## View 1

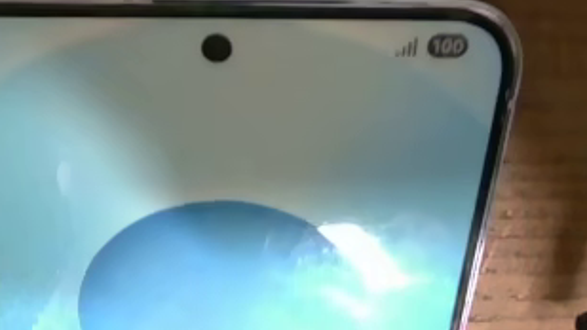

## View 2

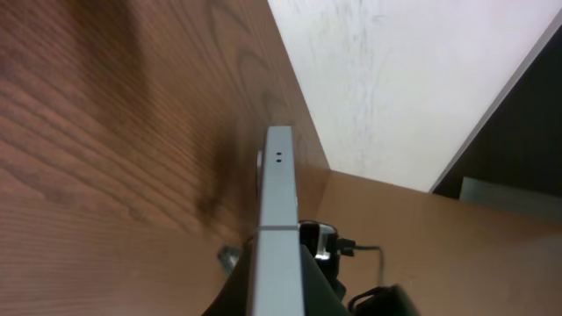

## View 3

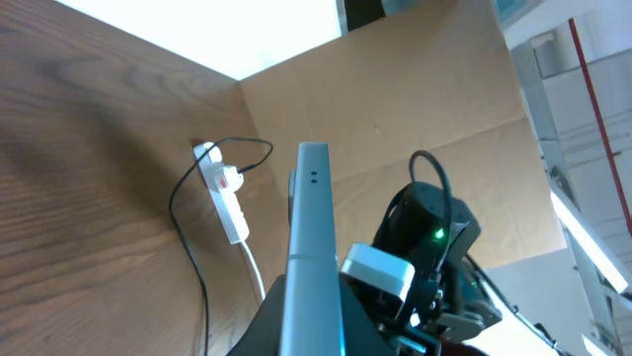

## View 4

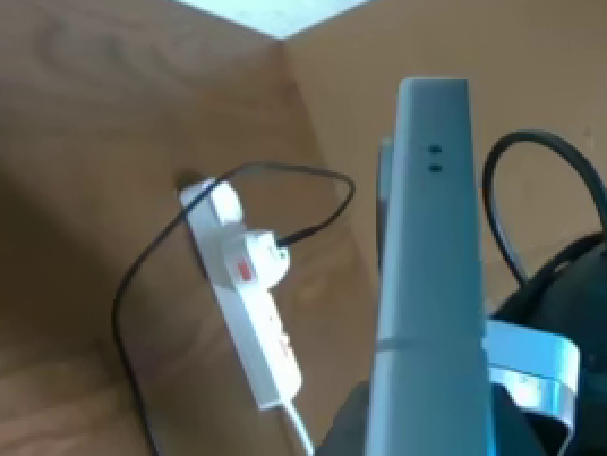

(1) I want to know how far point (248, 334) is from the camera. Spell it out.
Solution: sixty-eight centimetres
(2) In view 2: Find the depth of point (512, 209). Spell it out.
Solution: ninety-one centimetres
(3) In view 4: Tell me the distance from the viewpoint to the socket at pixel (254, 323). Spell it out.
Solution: sixty-eight centimetres
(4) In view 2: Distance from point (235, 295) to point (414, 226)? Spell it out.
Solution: one hundred five centimetres
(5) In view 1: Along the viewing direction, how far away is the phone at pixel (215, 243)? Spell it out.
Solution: eight centimetres
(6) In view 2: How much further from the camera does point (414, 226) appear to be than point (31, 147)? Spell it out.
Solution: seventy-nine centimetres
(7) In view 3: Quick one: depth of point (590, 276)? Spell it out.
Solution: three hundred forty-four centimetres
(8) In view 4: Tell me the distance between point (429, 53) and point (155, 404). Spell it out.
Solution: sixty-six centimetres
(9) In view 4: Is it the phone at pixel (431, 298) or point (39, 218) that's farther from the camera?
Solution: point (39, 218)
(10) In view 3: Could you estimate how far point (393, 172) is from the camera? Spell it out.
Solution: one hundred one centimetres
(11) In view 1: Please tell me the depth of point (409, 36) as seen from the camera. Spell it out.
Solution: seven centimetres
